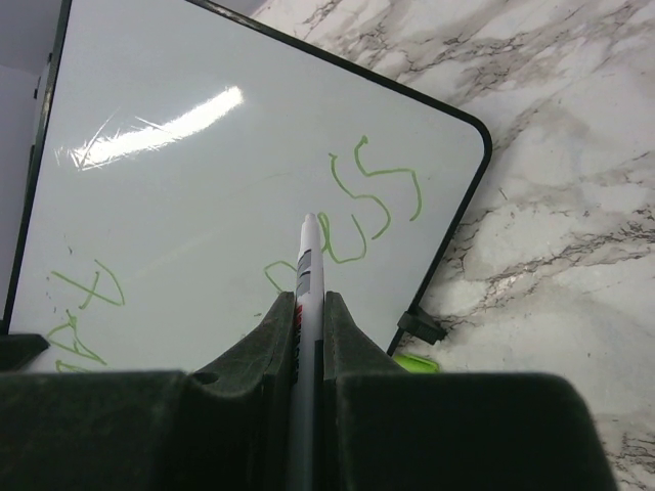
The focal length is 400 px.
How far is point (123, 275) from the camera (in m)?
0.31
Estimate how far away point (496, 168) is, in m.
0.30
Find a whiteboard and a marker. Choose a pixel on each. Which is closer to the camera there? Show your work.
Whiteboard: at (199, 132), depth ≈ 28.4 cm
Marker: at (310, 288), depth ≈ 13.8 cm
Depths: 13.8 < 28.4
Closer: marker
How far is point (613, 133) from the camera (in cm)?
24.4
